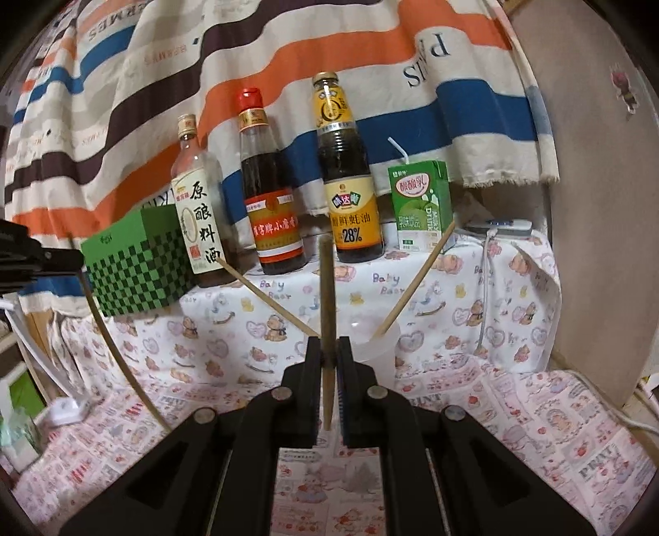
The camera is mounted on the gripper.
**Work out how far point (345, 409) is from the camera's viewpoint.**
~2.9 in

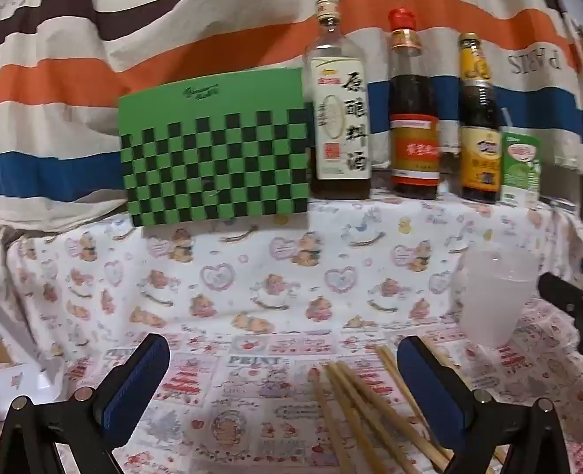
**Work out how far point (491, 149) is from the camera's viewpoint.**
~10.4 in

